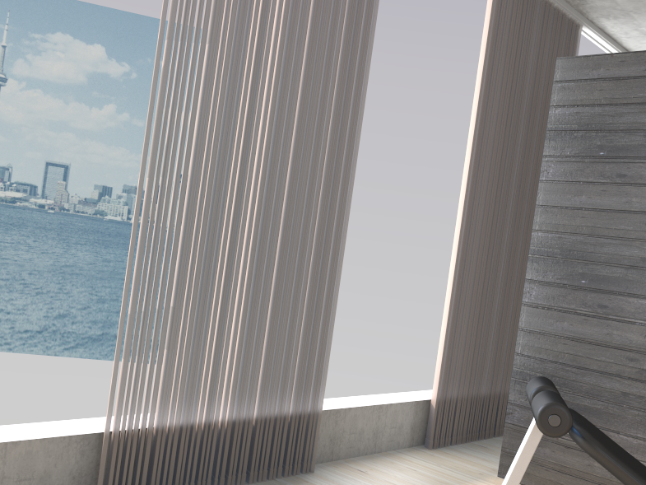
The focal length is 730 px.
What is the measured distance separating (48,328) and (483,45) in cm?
2957

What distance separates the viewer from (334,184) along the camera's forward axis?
326 cm

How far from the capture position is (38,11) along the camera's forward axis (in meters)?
30.1

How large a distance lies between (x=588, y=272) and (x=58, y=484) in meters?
2.47

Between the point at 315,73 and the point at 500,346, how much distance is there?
222cm

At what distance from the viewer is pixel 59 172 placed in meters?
30.5

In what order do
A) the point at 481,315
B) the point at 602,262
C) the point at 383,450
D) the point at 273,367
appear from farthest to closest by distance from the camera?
the point at 481,315 → the point at 383,450 → the point at 602,262 → the point at 273,367

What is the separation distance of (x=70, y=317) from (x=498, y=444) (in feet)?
95.0

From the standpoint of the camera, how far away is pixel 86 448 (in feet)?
8.48

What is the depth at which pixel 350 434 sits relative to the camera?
3.63 metres

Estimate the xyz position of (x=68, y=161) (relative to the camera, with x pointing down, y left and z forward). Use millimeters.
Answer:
(-3330, 10520, 30635)

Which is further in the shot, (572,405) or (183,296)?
(572,405)

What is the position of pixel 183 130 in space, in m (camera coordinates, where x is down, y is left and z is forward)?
(-0.40, 0.50, 2.67)

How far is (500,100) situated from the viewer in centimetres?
419

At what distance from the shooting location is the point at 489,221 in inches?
166

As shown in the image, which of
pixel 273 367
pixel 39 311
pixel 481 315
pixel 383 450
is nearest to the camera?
pixel 273 367

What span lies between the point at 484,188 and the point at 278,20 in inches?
68.6

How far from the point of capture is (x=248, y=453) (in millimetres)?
3093

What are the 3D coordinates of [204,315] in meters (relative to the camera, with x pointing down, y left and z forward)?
(0.28, 0.45, 2.80)

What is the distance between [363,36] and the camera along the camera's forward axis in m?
3.31

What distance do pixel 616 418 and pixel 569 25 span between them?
263 centimetres

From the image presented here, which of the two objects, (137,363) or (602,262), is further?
(602,262)

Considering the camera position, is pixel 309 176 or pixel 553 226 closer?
pixel 309 176
